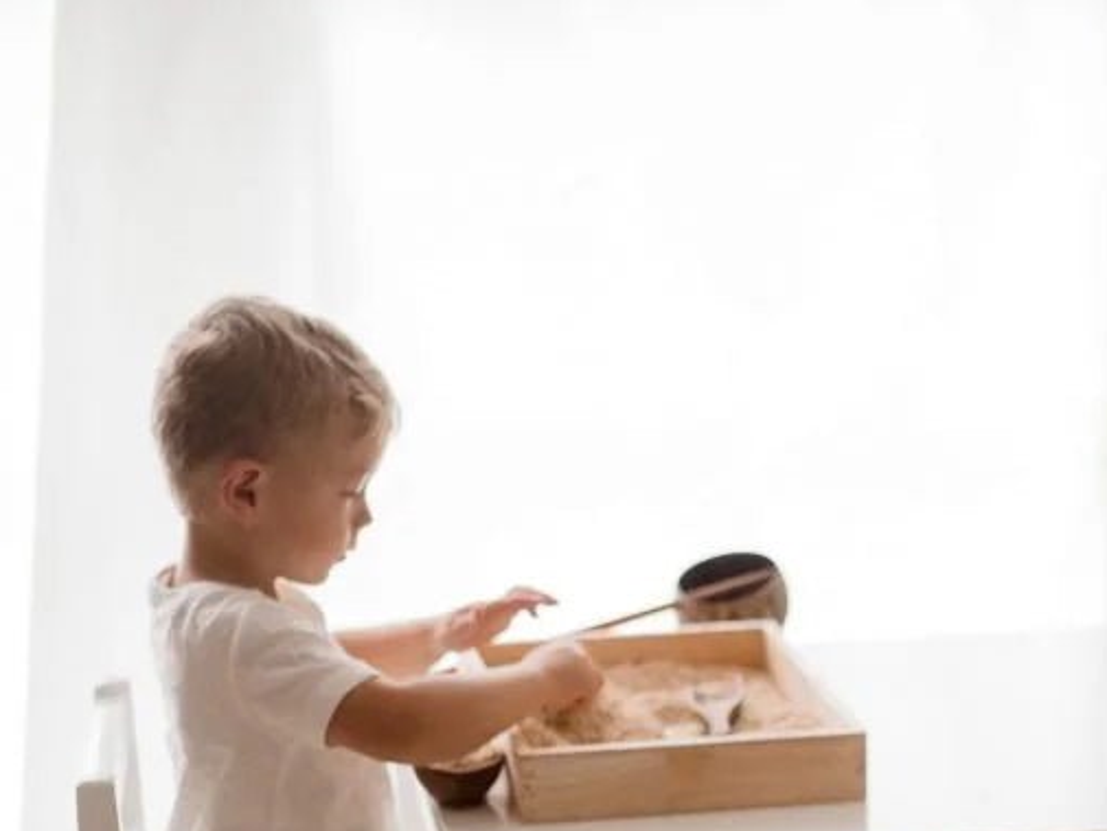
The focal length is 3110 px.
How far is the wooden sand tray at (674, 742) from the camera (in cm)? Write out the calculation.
Opposite edges: (500, 760), (865, 732)
Physical size: about 28.7 cm
Size in the image = sqrt((865 - 500)^2 + (760 - 732)^2) = 366 px
Distance from the camera = focal length * physical size / size in the image = 3110 * 28.7 / 366 = 243.9 cm
